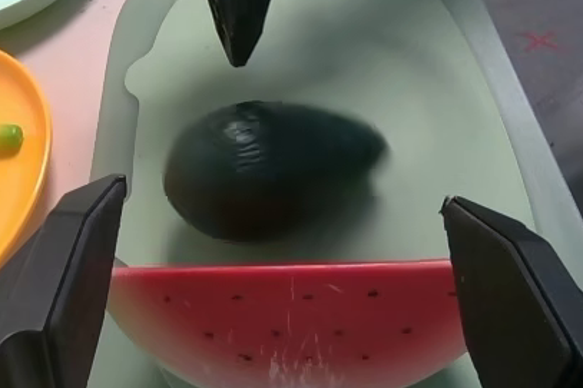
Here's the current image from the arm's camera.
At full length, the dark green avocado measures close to 90 mm.
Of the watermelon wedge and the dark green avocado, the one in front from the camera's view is the watermelon wedge.
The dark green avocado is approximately 59 mm in width.
